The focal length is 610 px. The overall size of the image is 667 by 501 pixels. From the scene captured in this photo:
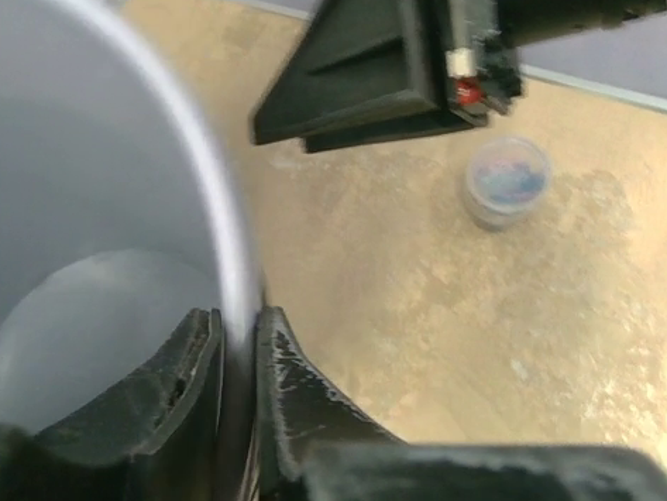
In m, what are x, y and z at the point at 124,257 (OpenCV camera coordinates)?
(-0.082, 0.003, 0.230)

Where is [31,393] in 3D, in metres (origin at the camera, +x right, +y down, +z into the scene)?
(-0.117, 0.055, 0.225)

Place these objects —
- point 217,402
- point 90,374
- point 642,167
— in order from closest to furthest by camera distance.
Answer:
point 217,402 → point 90,374 → point 642,167

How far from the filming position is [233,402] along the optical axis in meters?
0.119

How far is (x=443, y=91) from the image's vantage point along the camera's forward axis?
0.217 metres

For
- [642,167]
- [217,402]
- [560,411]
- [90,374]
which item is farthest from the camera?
[642,167]

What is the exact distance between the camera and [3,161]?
200mm

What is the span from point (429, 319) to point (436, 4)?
11.98 inches

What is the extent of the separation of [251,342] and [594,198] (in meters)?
0.445

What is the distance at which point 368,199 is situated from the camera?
0.523 m

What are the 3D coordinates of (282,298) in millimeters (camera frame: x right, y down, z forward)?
(-43, 39, 499)

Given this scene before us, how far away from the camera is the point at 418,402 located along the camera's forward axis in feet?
1.514

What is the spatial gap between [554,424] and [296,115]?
0.322m

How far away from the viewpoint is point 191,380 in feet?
0.309

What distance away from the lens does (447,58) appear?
0.211m

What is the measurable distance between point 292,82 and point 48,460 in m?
0.217

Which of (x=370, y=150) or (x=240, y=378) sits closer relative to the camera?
(x=240, y=378)

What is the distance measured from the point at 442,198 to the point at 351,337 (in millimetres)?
139

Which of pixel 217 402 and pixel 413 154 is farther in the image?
pixel 413 154

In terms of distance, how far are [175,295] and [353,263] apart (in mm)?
292

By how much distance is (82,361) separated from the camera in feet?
0.739

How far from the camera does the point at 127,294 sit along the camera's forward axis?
22.8 cm
